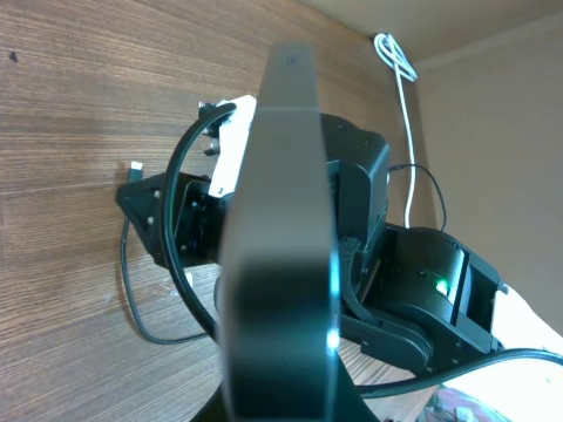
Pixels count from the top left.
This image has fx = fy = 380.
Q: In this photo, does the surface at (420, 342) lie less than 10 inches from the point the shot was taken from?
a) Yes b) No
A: a) Yes
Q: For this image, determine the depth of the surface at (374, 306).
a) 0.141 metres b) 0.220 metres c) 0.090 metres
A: b) 0.220 metres
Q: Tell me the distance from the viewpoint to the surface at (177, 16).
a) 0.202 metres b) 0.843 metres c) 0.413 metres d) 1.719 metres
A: c) 0.413 metres
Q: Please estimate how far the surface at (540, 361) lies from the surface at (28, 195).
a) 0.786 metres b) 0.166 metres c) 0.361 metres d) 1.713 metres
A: c) 0.361 metres
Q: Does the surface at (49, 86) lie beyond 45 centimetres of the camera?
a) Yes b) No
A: b) No
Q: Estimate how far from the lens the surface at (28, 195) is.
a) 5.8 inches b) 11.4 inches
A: b) 11.4 inches
